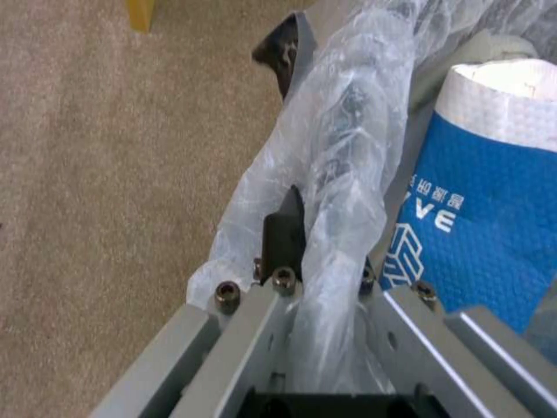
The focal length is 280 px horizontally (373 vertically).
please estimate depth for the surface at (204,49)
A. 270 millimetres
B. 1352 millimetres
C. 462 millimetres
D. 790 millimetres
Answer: C.
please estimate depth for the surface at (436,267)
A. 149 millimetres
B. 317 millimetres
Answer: A.
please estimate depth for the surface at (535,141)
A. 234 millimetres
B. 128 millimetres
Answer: B.
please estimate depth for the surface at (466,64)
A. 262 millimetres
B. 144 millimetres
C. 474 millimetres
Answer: B.
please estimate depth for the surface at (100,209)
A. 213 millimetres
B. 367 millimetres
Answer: B.
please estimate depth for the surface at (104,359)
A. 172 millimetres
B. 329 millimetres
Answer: B.
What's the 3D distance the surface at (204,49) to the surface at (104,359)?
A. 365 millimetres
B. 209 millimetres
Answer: A.
